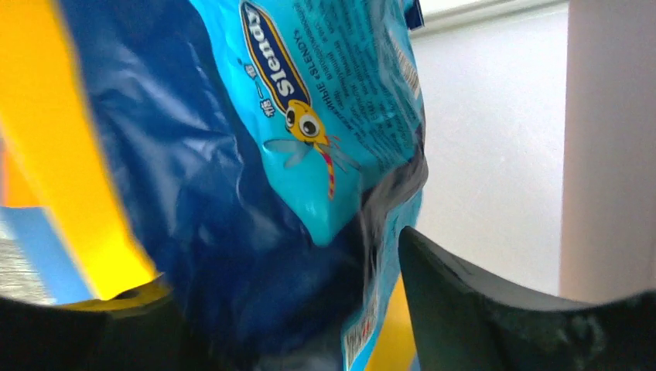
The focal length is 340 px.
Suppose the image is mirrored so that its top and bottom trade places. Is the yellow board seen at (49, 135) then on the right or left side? left
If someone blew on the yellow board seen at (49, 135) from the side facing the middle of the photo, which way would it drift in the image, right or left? left
